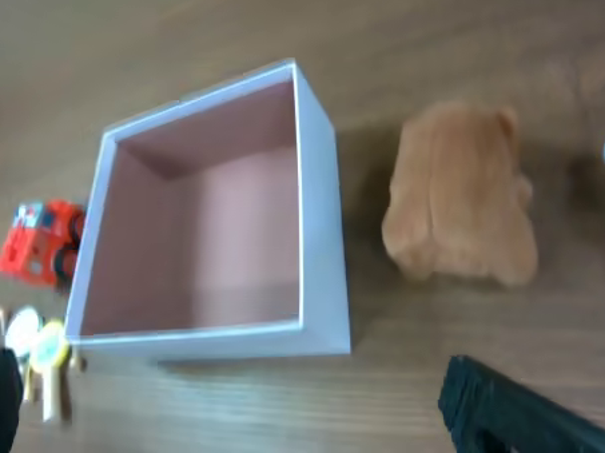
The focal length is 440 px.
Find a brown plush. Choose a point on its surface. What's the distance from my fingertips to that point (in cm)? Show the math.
Where the fingertips would meet: pixel (238, 370), depth ≈ 9.5 cm
Brown plush: pixel (457, 193), depth ≈ 22.6 cm
Ahead = object depth − fingertip depth = 22.6 − 9.5 = 13.1 cm
Right of the fingertips ≈ 11.5 cm
Down from the fingertips ≈ -4.4 cm
Straight-line distance = √(ahead² + right² + down²) = √(13.1² + 11.5² + (-4.4)²) = 18.0 cm
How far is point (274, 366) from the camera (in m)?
0.32
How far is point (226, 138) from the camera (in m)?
0.39
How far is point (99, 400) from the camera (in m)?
0.39
